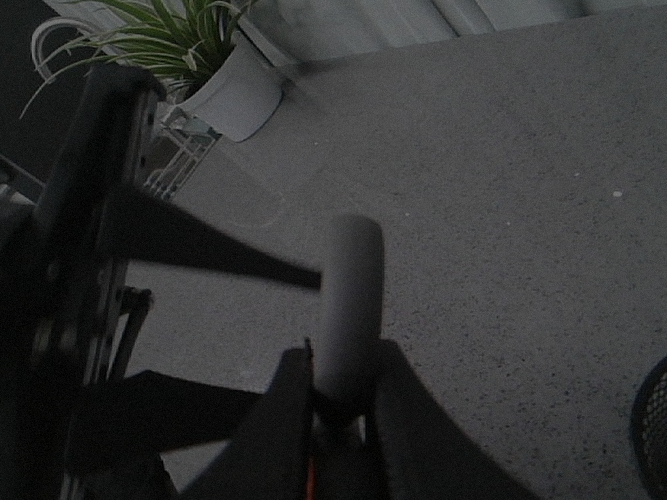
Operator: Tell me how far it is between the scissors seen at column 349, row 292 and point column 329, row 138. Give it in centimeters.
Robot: 77.2 cm
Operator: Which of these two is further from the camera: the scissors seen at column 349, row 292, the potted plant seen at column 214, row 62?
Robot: the potted plant
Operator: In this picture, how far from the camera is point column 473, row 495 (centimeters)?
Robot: 6.6 cm
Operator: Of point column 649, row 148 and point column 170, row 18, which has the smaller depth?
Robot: point column 649, row 148
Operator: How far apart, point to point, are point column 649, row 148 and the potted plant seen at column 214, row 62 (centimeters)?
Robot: 75.9 cm
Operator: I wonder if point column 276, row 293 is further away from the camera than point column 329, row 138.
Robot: no
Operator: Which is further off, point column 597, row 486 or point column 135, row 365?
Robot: point column 135, row 365
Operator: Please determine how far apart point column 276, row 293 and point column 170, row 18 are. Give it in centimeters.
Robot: 53.9 cm
